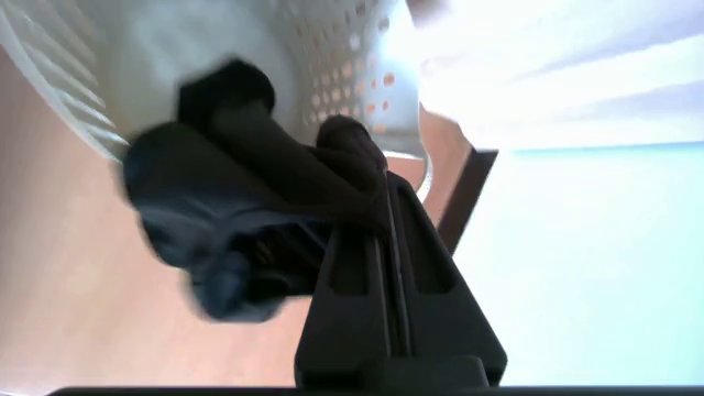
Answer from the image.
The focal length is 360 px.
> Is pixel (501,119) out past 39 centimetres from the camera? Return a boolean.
true
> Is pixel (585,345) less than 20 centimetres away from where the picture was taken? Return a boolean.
false
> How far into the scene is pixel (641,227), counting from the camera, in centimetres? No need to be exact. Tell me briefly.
Somewhere near 57 centimetres.
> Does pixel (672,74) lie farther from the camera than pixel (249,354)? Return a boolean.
false
